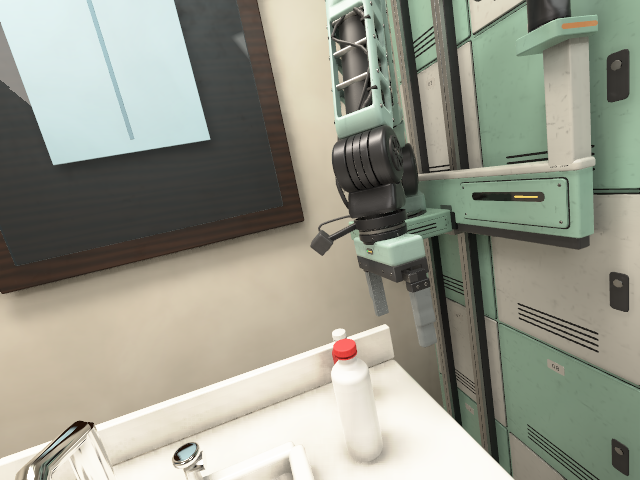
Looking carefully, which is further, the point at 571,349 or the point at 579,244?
the point at 571,349

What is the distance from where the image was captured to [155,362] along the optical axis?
2.946 ft

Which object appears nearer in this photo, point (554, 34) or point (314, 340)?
point (554, 34)

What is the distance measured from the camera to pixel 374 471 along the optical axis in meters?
0.344

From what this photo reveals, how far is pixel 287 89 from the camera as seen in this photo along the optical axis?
89.5 cm

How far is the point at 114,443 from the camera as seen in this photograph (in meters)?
0.423

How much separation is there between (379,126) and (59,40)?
790mm

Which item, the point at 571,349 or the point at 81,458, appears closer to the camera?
the point at 81,458

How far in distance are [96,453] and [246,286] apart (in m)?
0.651

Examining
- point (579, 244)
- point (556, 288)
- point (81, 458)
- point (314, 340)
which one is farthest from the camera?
point (314, 340)

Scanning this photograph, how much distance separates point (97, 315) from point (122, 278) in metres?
0.119

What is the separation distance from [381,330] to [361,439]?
0.194 meters

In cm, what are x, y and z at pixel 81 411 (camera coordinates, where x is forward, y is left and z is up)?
(86.1, 66.4, -47.8)

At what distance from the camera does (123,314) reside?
0.856 meters

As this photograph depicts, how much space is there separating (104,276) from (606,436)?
1.140 metres

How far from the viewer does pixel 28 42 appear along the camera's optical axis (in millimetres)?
680

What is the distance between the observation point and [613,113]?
413 mm

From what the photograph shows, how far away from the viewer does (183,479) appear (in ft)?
1.258

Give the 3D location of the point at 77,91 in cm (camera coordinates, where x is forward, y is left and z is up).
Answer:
(71.6, 56.2, 34.4)

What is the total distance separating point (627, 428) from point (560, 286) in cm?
23.7

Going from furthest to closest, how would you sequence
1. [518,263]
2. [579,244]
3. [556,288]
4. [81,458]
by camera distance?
[518,263] → [556,288] → [579,244] → [81,458]

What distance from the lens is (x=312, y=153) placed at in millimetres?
941

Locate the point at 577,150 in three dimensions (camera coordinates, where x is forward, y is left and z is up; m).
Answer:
(0.415, -0.346, 0.120)
